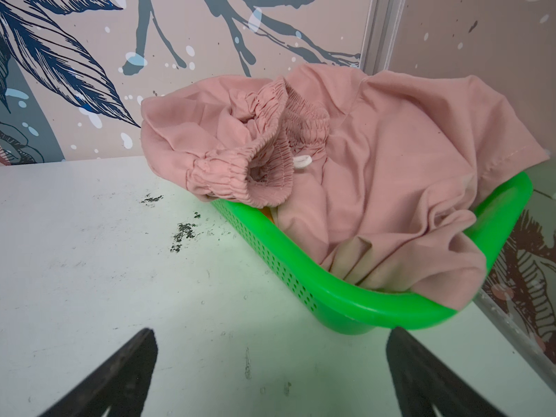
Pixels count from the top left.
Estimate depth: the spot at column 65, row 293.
22.1 cm.

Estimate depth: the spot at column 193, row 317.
20.9 cm.

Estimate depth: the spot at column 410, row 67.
35.7 cm.

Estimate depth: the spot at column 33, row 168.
38.8 cm.

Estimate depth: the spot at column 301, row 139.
26.8 cm.

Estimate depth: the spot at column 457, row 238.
14.2 cm.

